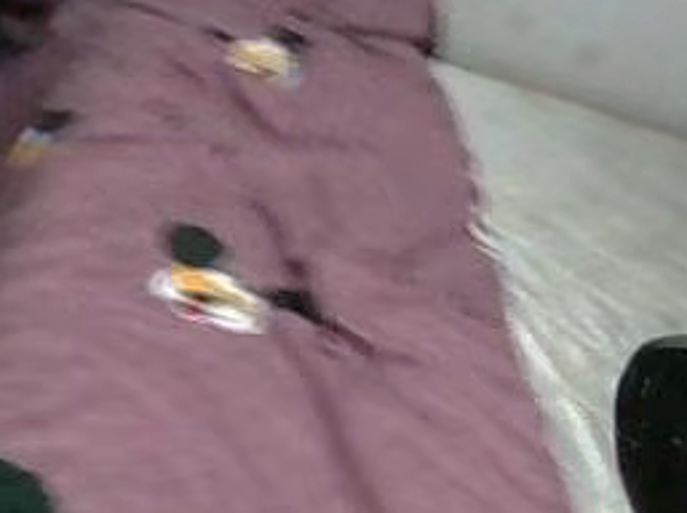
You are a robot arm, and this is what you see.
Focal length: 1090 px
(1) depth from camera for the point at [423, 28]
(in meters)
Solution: The depth is 1.350m.
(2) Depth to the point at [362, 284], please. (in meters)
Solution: Maybe 0.837m.
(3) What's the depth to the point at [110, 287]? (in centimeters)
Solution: 74.4cm or so.
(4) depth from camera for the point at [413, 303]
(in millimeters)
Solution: Roughly 847mm.
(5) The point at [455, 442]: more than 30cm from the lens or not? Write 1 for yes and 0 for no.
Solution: 1
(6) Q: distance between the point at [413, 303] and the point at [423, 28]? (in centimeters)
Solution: 59.4cm
